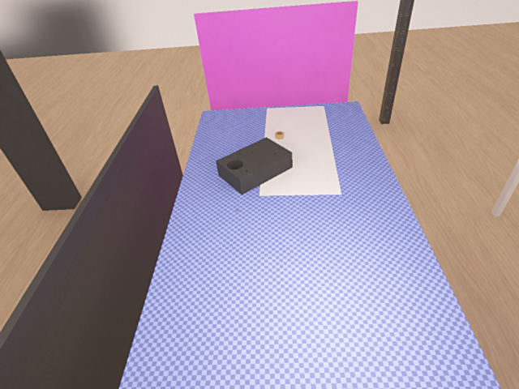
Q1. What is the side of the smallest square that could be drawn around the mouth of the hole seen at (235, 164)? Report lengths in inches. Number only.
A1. 2

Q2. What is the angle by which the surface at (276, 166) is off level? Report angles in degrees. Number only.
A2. 89

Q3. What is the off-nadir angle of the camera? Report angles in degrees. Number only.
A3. 50

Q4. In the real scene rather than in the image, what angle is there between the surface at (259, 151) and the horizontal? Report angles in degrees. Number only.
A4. 0

